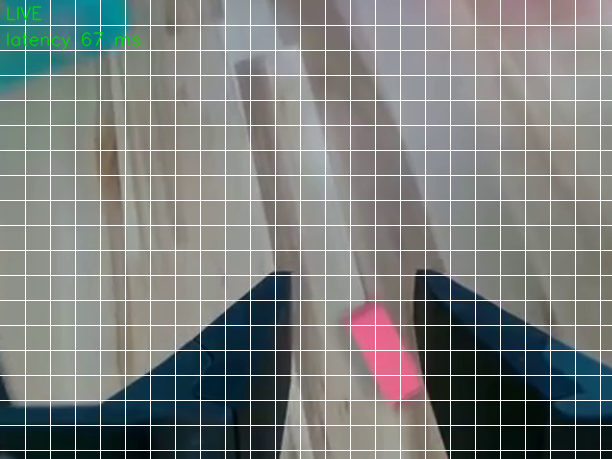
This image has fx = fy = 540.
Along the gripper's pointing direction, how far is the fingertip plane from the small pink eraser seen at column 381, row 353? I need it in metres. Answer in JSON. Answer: {"value_m": 0.130}
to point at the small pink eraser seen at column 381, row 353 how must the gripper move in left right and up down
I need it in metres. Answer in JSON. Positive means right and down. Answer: {"right_m": 0.025, "down_m": 0.110}
